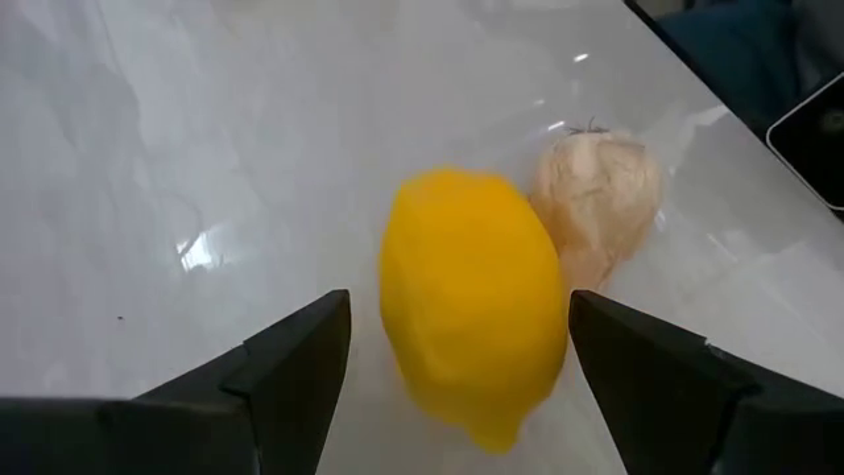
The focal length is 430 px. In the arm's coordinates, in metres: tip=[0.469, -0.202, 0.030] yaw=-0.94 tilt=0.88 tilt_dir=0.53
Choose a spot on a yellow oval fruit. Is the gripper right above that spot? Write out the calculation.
Yellow oval fruit: at (476, 312)
Where the gripper would land: (465, 316)
Offset right in the picture: about -0.002 m
Offset up in the picture: about -0.008 m
Picture right, in the arm's axes = (cos(yaw), sin(yaw)) = (cos(-0.94), sin(-0.94)) = (0.590, -0.808)
Picture up, in the arm's axes = (-sin(yaw), cos(yaw)) = (0.808, 0.590)
Move = offset right * picture right + offset up * picture up = -0.002 * (0.590, -0.808) + (-0.008) * (0.808, 0.590) = (-0.008, -0.003) m
Goal = tip + move = (0.469, -0.202) + (-0.008, -0.003) = (0.461, -0.205) m
Length of the move = sqrt((-0.008)^2 + (-0.003)^2) = 0.009 m
Lined up (within 0.02 m)? 0.009 < 0.02, so yes
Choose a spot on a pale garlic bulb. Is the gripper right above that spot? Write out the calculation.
Pale garlic bulb: at (598, 205)
Where the gripper would land: (465, 316)
Offset right in the picture: about 0.032 m
Offset up in the picture: about 0.024 m
Picture right, in the arm's axes = (cos(yaw), sin(yaw)) = (cos(-0.94), sin(-0.94)) = (0.590, -0.808)
Picture up, in the arm's axes = (-sin(yaw), cos(yaw)) = (0.808, 0.590)
Move = offset right * picture right + offset up * picture up = 0.032 * (0.590, -0.808) + 0.024 * (0.808, 0.590) = (0.038, -0.012) m
Goal = tip + move = (0.469, -0.202) + (0.038, -0.012) = (0.507, -0.214) m
Length of the move = sqrt(0.038^2 + (-0.012)^2) = 0.040 m
Lined up (within 0.02 m)? 0.040 >= 0.02, so no
